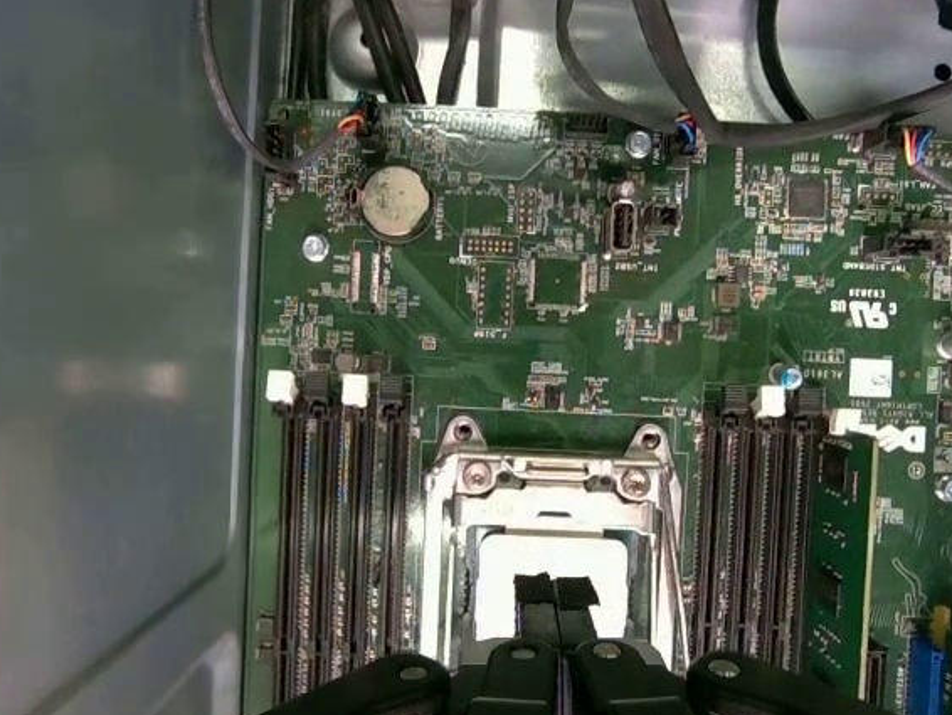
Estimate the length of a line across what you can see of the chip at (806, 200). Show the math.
Real size ~ 1.3 cm
Edge pixels: (806, 177), (806, 219)
Size in pixels = 219 - 177 = 42 px
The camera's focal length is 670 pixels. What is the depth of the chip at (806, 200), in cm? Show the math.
Depth = focal length * real size / size in pixels = 670 * 1.3 / 42 = 20.7 cm
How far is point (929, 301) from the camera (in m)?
0.200
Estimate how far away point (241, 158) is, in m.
0.187
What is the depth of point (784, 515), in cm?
19.6
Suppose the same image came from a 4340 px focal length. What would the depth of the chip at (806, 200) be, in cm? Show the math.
Depth = focal length * real size / size in pixels = 4340 * 1.3 / 42 = 134.3 cm
